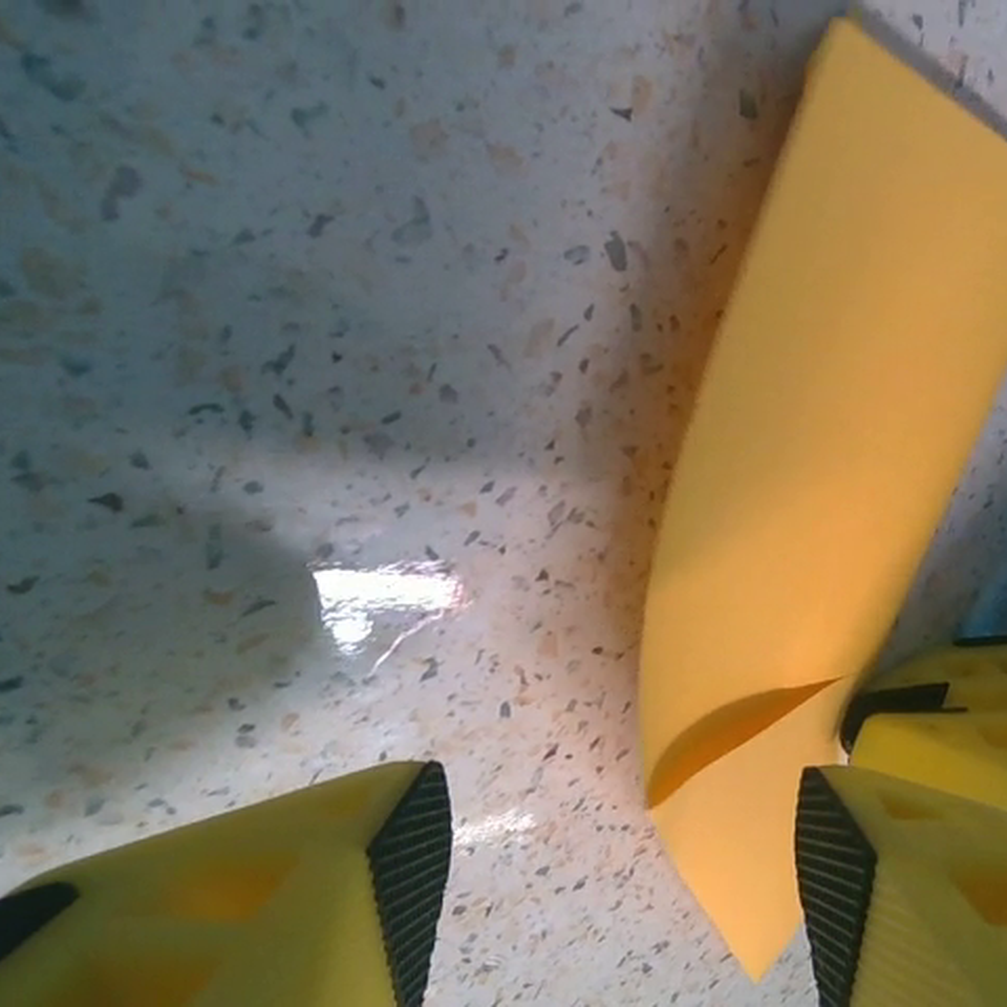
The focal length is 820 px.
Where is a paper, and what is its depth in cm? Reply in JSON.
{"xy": [907, 240], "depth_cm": 13.0}
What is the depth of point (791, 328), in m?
0.123
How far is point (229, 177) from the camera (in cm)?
7.5
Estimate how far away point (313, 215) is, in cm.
8.1
